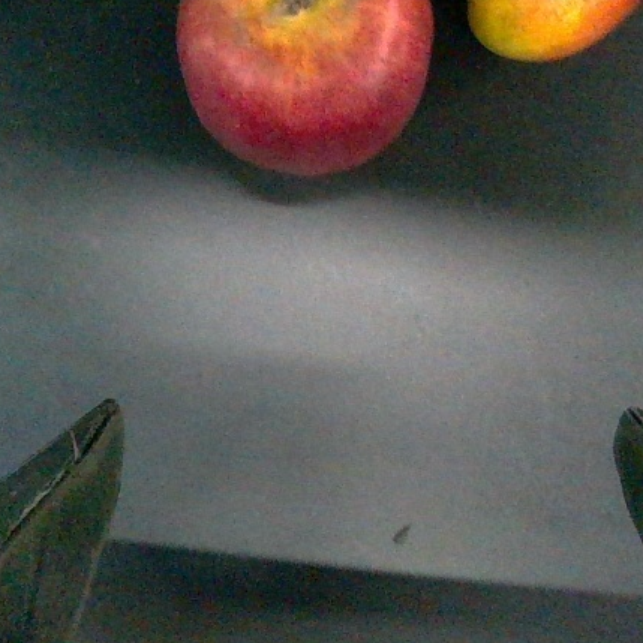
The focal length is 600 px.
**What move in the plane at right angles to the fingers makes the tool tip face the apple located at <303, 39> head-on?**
Left 0.012 meters and up 0.049 meters

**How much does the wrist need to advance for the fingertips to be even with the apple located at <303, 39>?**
0.092 meters

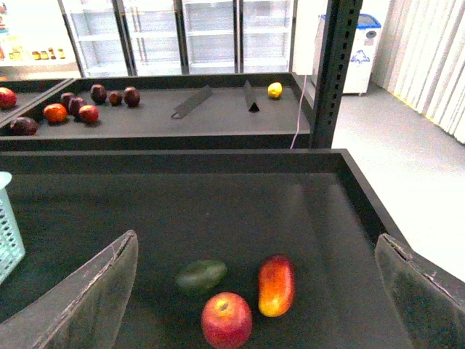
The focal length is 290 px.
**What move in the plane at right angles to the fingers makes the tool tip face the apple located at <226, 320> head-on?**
Left 0.018 meters and down 0.332 meters

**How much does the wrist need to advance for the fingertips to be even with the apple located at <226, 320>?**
0.192 meters

